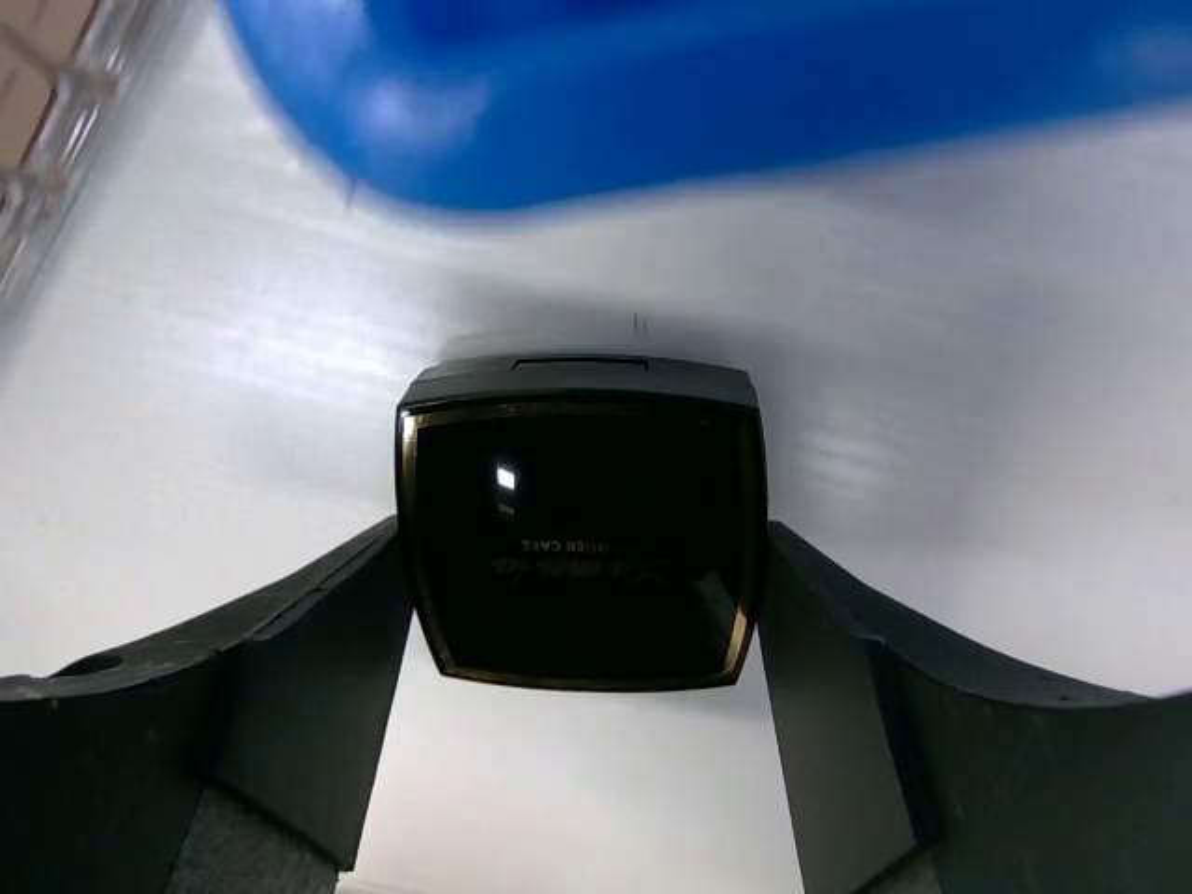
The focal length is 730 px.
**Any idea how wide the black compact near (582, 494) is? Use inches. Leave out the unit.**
2.5

